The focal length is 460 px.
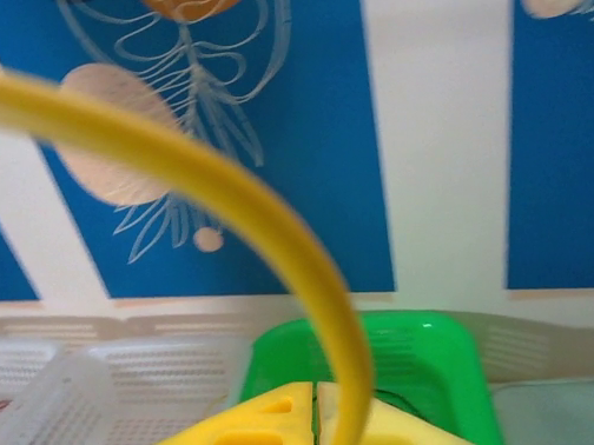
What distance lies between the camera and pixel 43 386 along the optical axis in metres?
0.561

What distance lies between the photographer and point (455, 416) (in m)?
0.499

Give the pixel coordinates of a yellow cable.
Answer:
(288, 214)

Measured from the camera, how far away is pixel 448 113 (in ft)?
1.467

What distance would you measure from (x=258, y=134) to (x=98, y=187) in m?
0.230

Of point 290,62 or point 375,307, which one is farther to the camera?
point 375,307

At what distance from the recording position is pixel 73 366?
603mm

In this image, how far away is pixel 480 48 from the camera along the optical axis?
16.32 inches

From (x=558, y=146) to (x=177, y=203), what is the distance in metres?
0.421

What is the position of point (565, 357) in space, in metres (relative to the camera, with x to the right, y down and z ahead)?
(0.326, 0.164, 0.544)

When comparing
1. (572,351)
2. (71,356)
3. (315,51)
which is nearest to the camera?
(315,51)

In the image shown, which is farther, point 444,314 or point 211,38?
point 444,314

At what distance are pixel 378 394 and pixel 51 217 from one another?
0.493 m

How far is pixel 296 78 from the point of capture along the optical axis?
466 mm

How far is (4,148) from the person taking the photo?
59.3 cm

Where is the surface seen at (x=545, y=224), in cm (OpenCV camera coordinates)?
(25.9, 0.2, 47.4)

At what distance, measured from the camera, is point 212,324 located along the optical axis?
656mm

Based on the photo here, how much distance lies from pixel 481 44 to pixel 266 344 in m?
0.403
